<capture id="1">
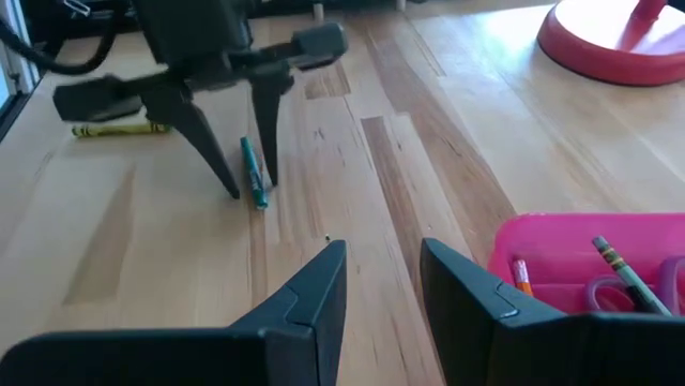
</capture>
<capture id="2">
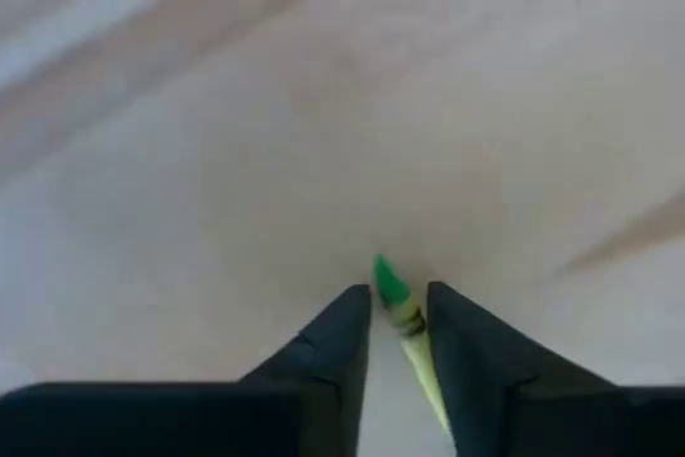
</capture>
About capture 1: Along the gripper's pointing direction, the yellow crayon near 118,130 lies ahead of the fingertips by 207 mm.
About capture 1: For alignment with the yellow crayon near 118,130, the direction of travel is left.
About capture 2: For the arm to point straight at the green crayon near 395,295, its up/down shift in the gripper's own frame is 6 mm up.
